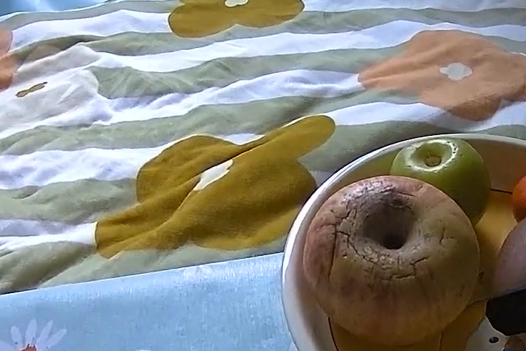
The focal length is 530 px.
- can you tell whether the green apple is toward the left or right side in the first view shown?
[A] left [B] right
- B
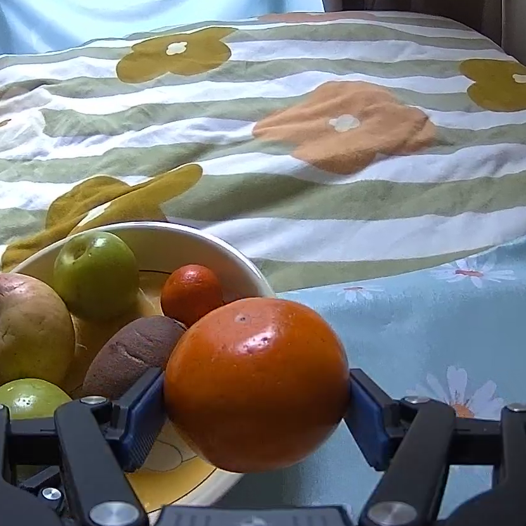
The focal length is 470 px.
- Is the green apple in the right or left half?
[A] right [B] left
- B
